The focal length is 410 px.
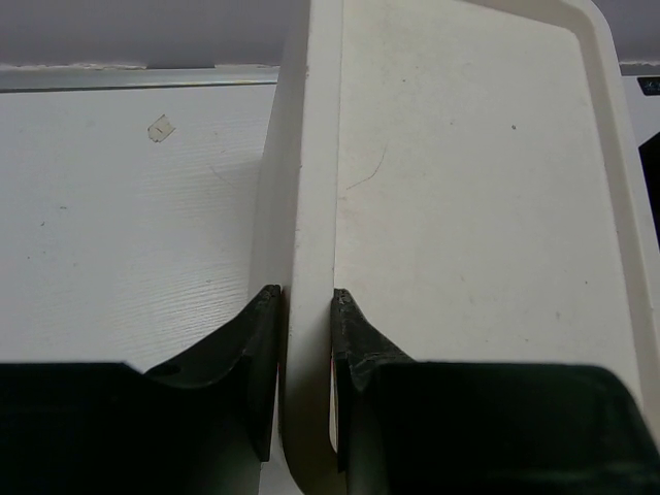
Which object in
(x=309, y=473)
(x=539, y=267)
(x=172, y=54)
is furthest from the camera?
(x=172, y=54)

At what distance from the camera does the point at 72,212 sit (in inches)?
15.04

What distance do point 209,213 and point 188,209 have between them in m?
0.022

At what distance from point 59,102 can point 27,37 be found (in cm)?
6.3

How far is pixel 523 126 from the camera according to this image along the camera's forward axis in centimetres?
22.3

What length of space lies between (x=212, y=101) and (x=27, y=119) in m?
0.181

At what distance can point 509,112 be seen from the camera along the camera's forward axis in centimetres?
22.2

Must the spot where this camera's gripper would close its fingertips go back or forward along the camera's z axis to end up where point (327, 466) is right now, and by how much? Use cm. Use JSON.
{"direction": "back", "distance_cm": 3.3}

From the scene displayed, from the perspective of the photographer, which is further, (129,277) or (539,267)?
(129,277)

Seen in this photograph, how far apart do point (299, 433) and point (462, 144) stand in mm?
162

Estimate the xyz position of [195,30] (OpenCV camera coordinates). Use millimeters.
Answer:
(-135, -235, 426)

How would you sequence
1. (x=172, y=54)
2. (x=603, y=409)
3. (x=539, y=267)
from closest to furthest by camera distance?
(x=603, y=409) < (x=539, y=267) < (x=172, y=54)

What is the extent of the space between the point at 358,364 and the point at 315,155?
88 mm

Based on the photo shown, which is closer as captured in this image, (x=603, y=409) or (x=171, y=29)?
(x=603, y=409)

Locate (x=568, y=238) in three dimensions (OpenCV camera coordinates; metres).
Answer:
(0.131, -0.007, 0.213)

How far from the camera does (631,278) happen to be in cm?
21.2

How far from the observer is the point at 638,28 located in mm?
577

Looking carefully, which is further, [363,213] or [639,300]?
[639,300]

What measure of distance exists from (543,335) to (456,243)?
6.2 cm

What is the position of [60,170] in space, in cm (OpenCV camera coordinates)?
(-25.5, -7.9, 39.0)

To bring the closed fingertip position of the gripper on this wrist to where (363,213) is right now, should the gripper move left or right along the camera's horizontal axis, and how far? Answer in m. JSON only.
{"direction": "right", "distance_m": 0.024}

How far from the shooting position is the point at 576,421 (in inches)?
1.22

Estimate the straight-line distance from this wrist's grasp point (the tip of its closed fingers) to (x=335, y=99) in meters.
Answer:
0.077

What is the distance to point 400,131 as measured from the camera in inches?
7.86

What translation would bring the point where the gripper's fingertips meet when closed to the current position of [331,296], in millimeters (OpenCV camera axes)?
(8, -2, -18)

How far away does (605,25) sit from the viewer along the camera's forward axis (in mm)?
247

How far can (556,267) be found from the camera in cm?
20.6
